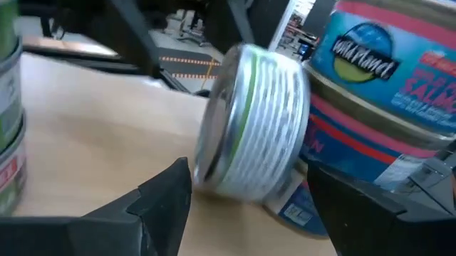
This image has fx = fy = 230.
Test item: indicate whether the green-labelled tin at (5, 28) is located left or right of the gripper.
left
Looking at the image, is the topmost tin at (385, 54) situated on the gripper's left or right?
right
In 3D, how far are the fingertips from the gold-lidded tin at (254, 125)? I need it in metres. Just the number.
0.025
